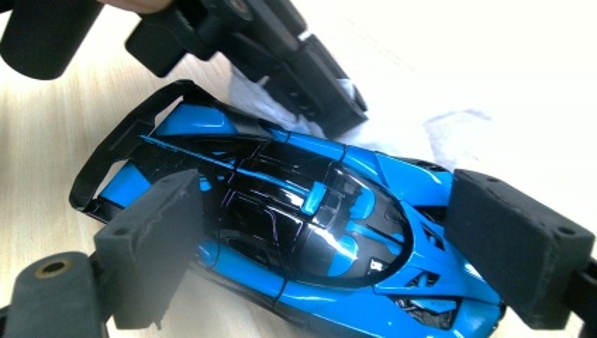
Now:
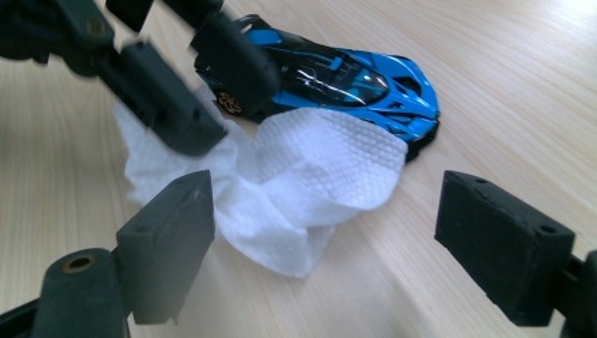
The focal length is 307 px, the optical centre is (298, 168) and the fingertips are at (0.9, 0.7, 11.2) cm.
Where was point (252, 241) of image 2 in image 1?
out of view
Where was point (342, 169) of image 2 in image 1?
out of view
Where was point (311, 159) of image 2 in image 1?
out of view
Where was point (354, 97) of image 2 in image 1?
[348, 261]
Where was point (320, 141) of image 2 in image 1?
out of view
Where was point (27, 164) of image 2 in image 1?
out of view
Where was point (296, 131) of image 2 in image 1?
out of view
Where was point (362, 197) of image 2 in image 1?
out of view
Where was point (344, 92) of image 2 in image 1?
[330, 249]
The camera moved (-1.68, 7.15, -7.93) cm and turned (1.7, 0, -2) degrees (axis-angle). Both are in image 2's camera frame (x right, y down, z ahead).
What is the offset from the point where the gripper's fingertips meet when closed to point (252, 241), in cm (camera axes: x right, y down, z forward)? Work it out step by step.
In image 1: out of view, so can't triangulate
Estimated depth: about 12.2 cm
Right of the camera = (x - centre x) * depth / focal length = (252 - 298) * 12.2 / 307 = -1.8 cm
Down from the camera = (y - centre y) * depth / focal length = (241 - 168) * 12.2 / 307 = 2.9 cm
From the fingertips = (right, down, depth) - fingertips = (-1.8, 2.9, 12.2) - (0.9, 0.7, 11.2) = (-2.7, 2.2, 1.0) cm
Would the fingertips close on that exact spot? no
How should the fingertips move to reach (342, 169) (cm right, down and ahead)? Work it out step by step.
In image 1: out of view, so can't triangulate
Estimated depth: about 14.1 cm
Right of the camera = (x - centre x) * depth / focal length = (342 - 298) * 14.1 / 307 = 2.0 cm
Down from the camera = (y - centre y) * depth / focal length = (169 - 168) * 14.1 / 307 = 0.0 cm
From the fingertips = (right, down, depth) - fingertips = (2.0, 0.0, 14.1) - (0.9, 0.7, 11.2) = (1.1, -0.7, 2.9) cm
Would the fingertips close on that exact spot? no
